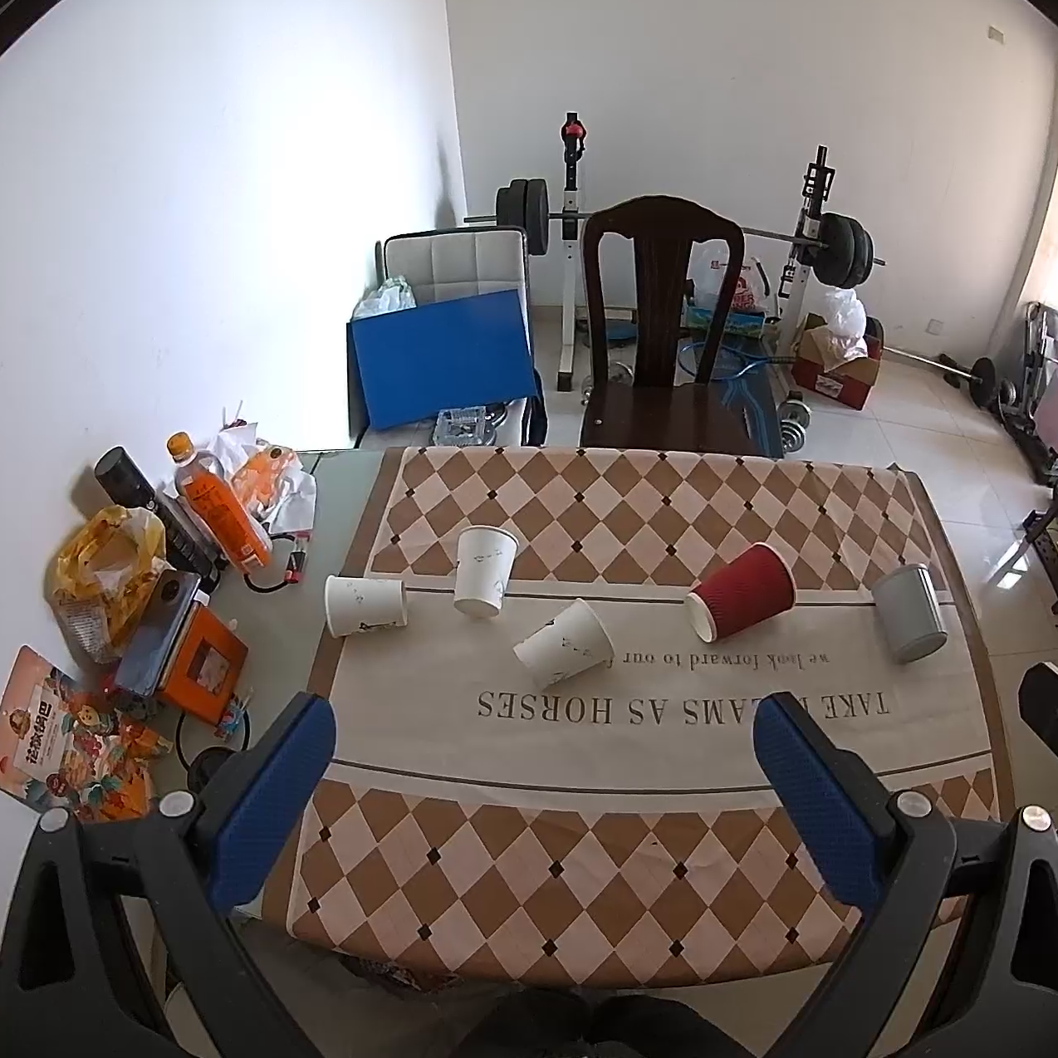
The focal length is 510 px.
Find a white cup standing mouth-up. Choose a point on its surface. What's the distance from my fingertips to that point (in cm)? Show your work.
Where the fingertips would meet: pixel (539, 678), depth ~ 13.1 cm
White cup standing mouth-up: pixel (484, 569), depth ~ 57.2 cm
Forward = object depth - fingertip depth = 57.2 - 13.1 = 44.1 cm
Right of the fingertips ~ -6.3 cm
Down from the fingertips ~ -0.8 cm
Total distance = sqrt(forward**2 + right**2 + down**2) = sqrt(44.1**2 + (-6.3)**2 + (-0.8)**2) = 44.6 cm
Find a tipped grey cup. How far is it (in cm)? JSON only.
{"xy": [908, 613], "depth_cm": 49.8}
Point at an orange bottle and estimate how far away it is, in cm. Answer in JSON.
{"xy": [220, 509], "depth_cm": 54.4}
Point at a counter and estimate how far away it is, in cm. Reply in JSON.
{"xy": [704, 781], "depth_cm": 46.8}
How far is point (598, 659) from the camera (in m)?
0.52
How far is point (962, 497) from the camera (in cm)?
161.4
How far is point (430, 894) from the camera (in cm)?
40.7
